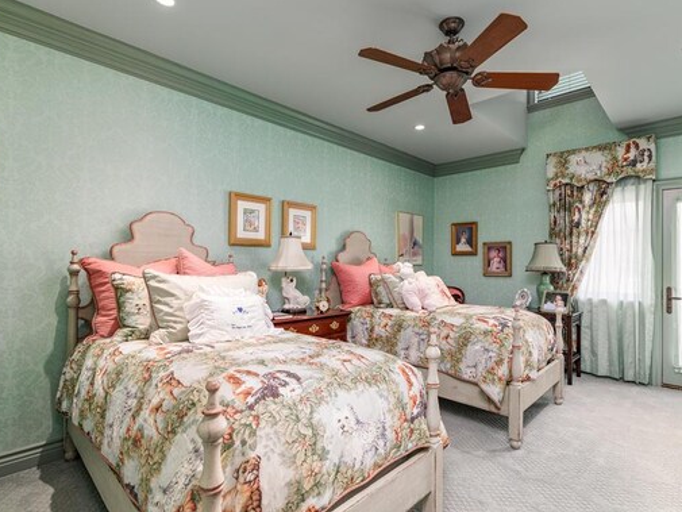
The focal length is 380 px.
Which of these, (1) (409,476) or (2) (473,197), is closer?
(1) (409,476)

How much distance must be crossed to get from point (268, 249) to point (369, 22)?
203 centimetres

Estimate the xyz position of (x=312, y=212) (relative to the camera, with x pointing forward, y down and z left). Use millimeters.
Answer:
(3878, -439, 271)

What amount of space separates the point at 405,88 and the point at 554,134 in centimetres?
227

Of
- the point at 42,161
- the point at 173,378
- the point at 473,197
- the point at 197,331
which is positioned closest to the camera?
the point at 173,378

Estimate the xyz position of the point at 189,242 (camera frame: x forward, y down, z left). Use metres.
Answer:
(2.99, -0.10, 1.14)

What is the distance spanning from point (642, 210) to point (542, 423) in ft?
8.27

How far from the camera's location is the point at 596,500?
1.88 meters

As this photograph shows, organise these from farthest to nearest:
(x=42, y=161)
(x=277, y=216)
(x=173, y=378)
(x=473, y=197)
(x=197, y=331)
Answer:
(x=473, y=197), (x=277, y=216), (x=42, y=161), (x=197, y=331), (x=173, y=378)

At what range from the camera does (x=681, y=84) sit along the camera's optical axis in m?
2.87

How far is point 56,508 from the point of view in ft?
6.53

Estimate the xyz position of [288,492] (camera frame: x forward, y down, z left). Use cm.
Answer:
(113, 71, 15)

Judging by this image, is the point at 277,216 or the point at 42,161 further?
the point at 277,216

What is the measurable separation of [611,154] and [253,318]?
399 centimetres

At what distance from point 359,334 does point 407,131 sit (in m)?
2.26

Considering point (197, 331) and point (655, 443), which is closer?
point (197, 331)

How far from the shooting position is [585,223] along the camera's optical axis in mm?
3961

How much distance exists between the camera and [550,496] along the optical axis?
1936 millimetres

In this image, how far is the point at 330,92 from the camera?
3.28m

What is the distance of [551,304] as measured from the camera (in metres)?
3.94

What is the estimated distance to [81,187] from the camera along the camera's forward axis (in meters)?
2.57

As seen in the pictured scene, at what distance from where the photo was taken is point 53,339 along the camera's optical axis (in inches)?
97.0

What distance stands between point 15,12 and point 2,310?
170 cm
